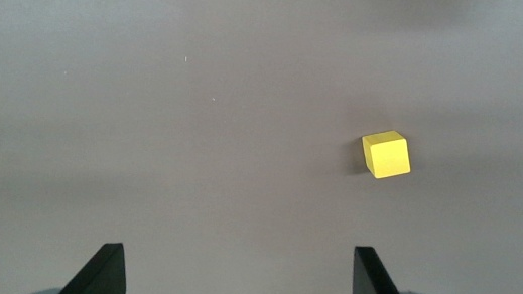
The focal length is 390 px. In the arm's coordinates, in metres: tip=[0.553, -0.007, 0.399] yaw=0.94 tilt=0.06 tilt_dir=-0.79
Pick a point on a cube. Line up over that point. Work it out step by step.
Cube: pixel (387, 153)
Going straight down, the gripper lands at: (260, 106)
Error right in the picture: about 0.172 m
Error up in the picture: about -0.060 m
Picture right, in the arm's axes = (cos(yaw), sin(yaw)) = (cos(0.94), sin(0.94)) = (0.590, 0.808)
Picture up, in the arm's axes = (-sin(yaw), cos(yaw)) = (-0.808, 0.590)
Move = error right * picture right + error up * picture up = 0.172 * (0.590, 0.808) + (-0.060) * (-0.808, 0.590) = (0.150, 0.104) m
Goal = tip + move = (0.553, -0.007) + (0.150, 0.104) = (0.703, 0.097) m
Distance to move = sqrt(0.150^2 + 0.104^2) = 0.183 m
Lined up to begin with (within 0.02 m)? 0.183 >= 0.02, so no
